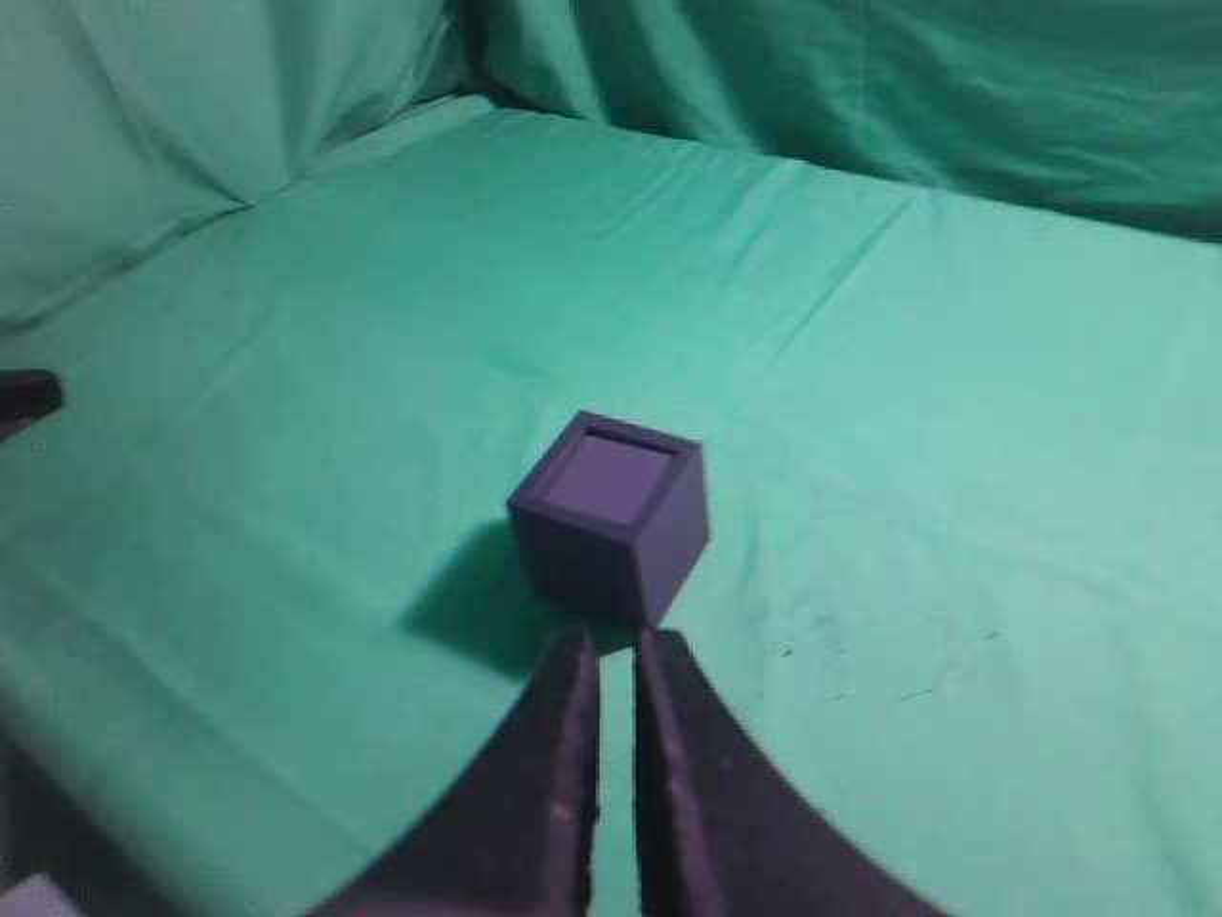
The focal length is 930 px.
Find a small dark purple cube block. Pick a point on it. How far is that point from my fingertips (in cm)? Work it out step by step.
Where the fingertips would meet: pixel (606, 620), depth ~ 12.1 cm
Small dark purple cube block: pixel (608, 514), depth ~ 48.3 cm
Ahead = object depth - fingertip depth = 48.3 - 12.1 = 36.2 cm
Right of the fingertips ~ -0.3 cm
Down from the fingertips ~ 2.1 cm
Total distance = sqrt(ahead**2 + right**2 + down**2) = sqrt(36.2**2 + (-0.3)**2 + 2.1**2) = 36.3 cm
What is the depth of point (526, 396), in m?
0.687
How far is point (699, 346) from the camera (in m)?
0.702
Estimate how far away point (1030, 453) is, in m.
0.579
